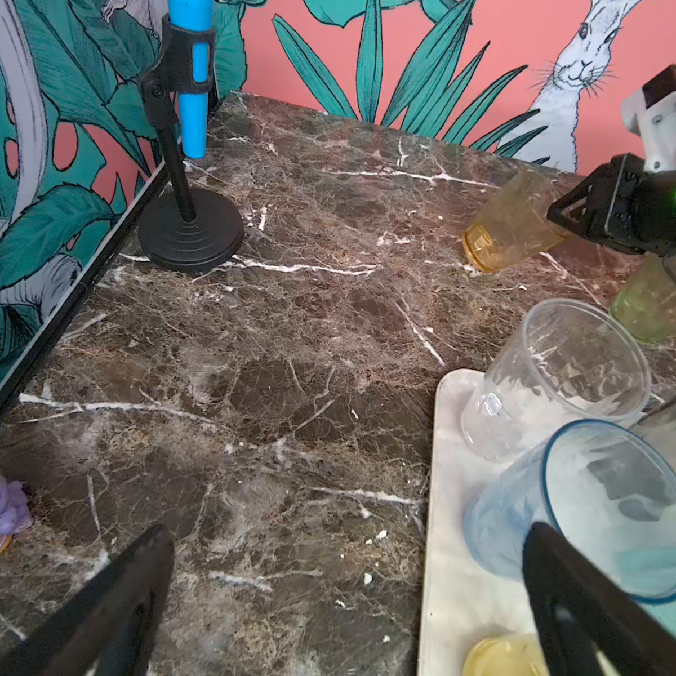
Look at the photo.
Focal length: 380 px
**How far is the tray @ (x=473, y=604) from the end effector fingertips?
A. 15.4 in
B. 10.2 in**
B.

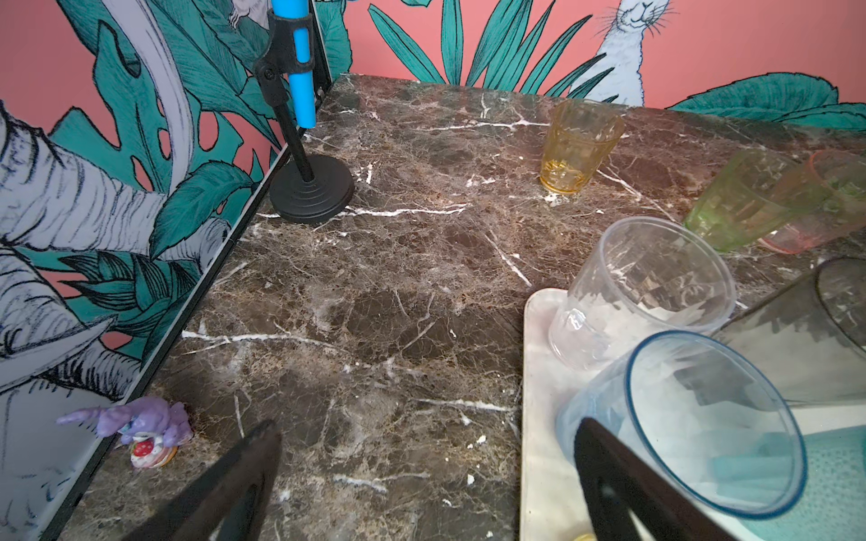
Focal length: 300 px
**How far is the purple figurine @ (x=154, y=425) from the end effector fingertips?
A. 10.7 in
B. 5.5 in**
A.

